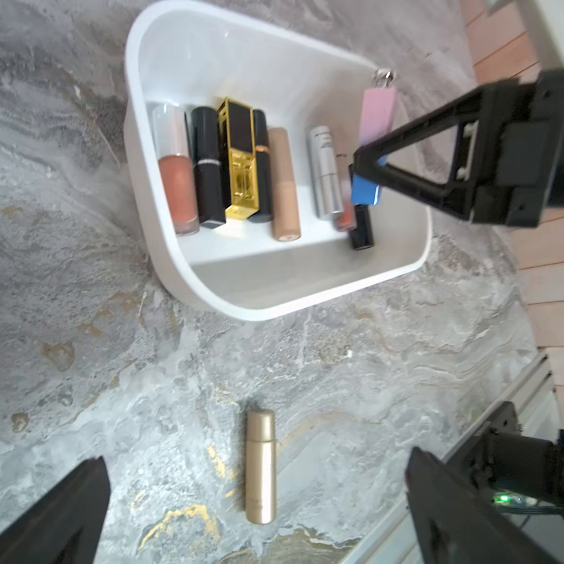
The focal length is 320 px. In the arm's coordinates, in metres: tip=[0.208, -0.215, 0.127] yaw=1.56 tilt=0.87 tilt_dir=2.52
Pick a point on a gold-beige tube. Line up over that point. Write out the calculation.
Gold-beige tube: pixel (260, 418)
Where the gripper would land: (149, 415)
Error right in the picture ≈ 0.069 m
Error up in the picture ≈ -0.006 m
Picture right, in the arm's axes = (cos(yaw), sin(yaw)) = (cos(1.56), sin(1.56)) = (0.011, 1.000)
Picture up, in the arm's axes = (-sin(yaw), cos(yaw)) = (-1.000, 0.011)
Move = error right × picture right + error up × picture up = 0.069 × (0.011, 1.000) + (-0.006) × (-1.000, 0.011) = (0.007, 0.069) m
Target = tip + move = (0.208, -0.215) + (0.007, 0.069) = (0.215, -0.146) m
Distance to move = √(0.007² + 0.069²) = 0.069 m
Lined up before moving (within 0.02 m)? 0.069 ≥ 0.02, so no
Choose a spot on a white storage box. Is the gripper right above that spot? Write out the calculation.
White storage box: pixel (203, 53)
Where the gripper would land: (149, 415)
Error right in the picture ≈ 0.007 m
Error up in the picture ≈ 0.202 m
Picture right, in the arm's axes = (cos(yaw), sin(yaw)) = (cos(1.56), sin(1.56)) = (0.011, 1.000)
Picture up, in the arm's axes = (-sin(yaw), cos(yaw)) = (-1.000, 0.011)
Move = error right × picture right + error up × picture up = 0.007 × (0.011, 1.000) + 0.202 × (-1.000, 0.011) = (-0.202, 0.009) m
Target = tip + move = (0.208, -0.215) + (-0.202, 0.009) = (0.006, -0.206) m
Distance to move = √((-0.202)² + 0.009²) = 0.202 m
Lined up (within 0.02 m)? 0.202 ≥ 0.02, so no
